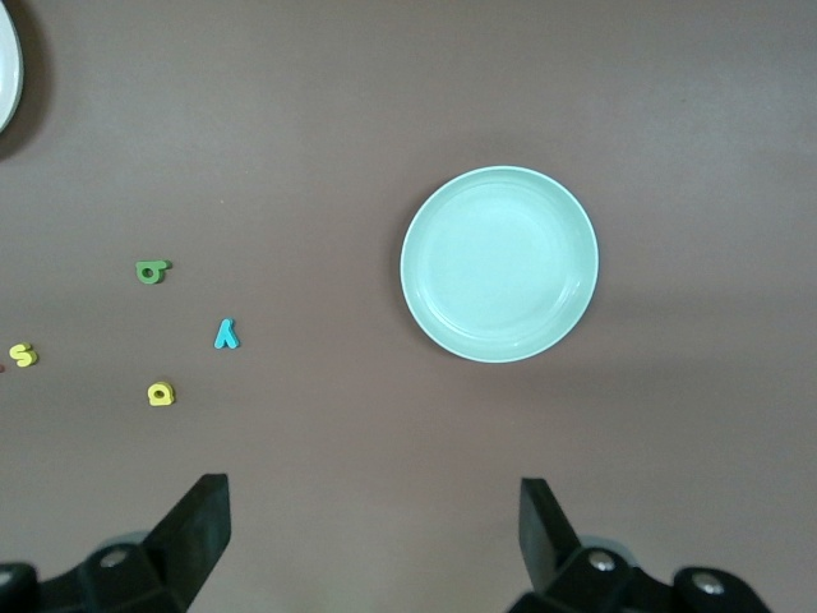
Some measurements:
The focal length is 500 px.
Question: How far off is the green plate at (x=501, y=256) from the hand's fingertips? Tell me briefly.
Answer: Looks like 38.4 centimeters.

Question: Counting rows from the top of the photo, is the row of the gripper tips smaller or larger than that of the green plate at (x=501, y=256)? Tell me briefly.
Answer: The row number is larger for the gripper tips.

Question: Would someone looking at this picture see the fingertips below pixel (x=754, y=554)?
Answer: No.

